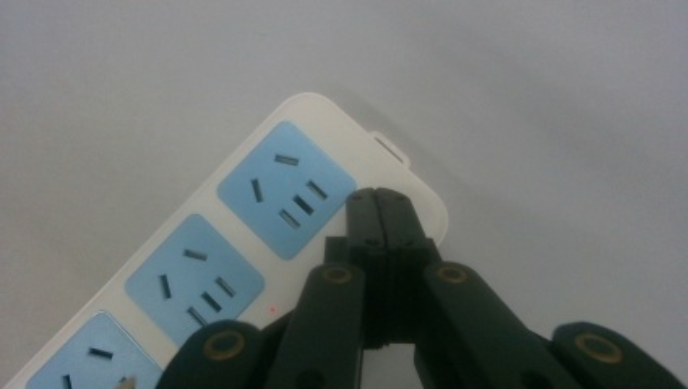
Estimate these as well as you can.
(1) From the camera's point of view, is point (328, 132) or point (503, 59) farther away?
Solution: point (503, 59)
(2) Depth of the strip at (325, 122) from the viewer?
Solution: 11.9 centimeters
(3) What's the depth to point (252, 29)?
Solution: 15.5 centimeters
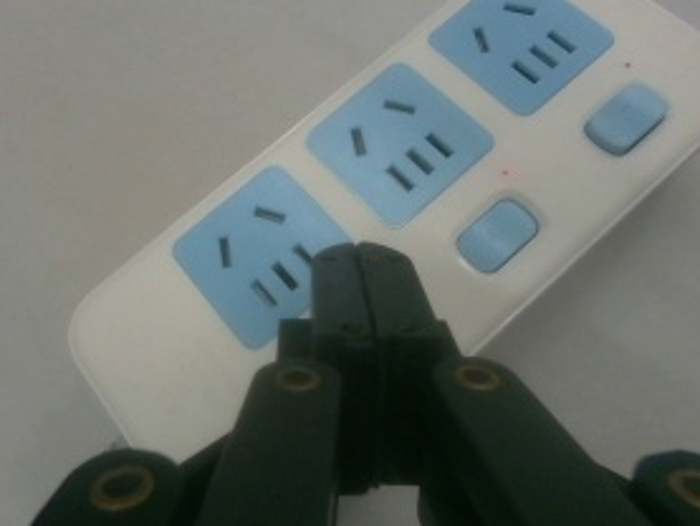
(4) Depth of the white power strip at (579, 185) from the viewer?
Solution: 12.9 centimeters
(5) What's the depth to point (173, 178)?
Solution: 16.9 centimeters
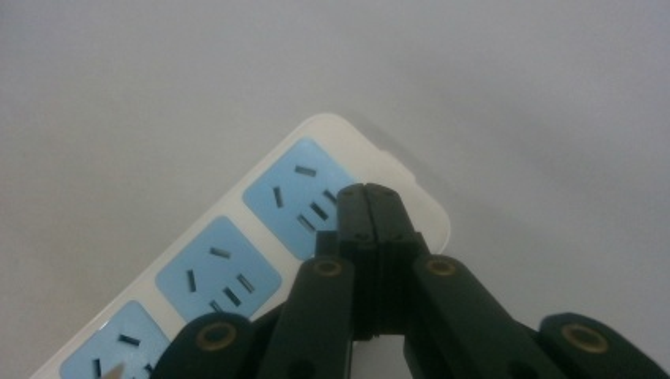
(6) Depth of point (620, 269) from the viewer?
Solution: 14.3 centimeters
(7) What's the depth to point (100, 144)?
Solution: 16.7 centimeters
